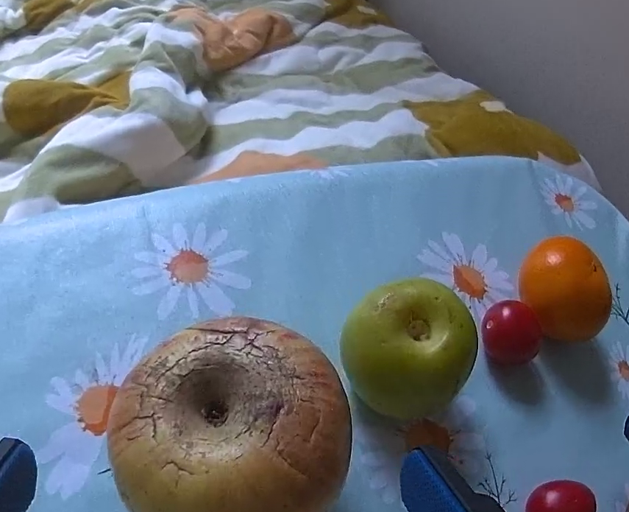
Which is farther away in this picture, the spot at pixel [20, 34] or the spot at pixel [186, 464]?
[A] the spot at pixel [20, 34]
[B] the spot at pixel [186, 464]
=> A
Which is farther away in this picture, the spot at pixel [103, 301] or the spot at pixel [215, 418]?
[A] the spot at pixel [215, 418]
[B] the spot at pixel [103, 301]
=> B
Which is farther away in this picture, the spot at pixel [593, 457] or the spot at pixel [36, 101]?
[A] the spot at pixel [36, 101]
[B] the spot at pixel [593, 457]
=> A
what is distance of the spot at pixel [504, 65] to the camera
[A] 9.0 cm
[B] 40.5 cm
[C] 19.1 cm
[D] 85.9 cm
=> D
